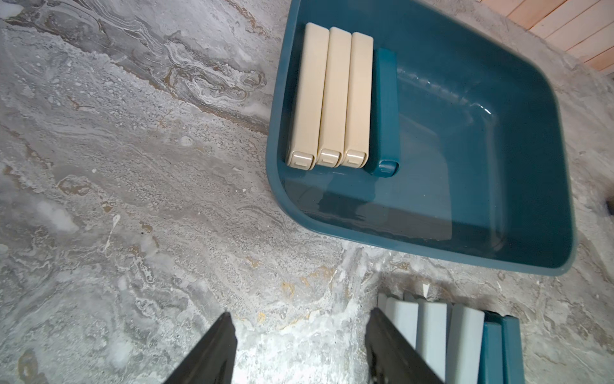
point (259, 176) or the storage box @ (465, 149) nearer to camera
point (259, 176)
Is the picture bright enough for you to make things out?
Yes, the scene is well lit and the main objects are easy to make out.
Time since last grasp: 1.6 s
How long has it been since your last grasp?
It has been 1.6 seconds since my last grasp.
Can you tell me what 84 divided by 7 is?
It's 12
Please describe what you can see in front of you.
A dark blue bin holding several long bars sits on a grey marbled surface, with more bars lying beside it and two dark gripper fingers at the bottom edge.
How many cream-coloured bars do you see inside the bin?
Three cream bars
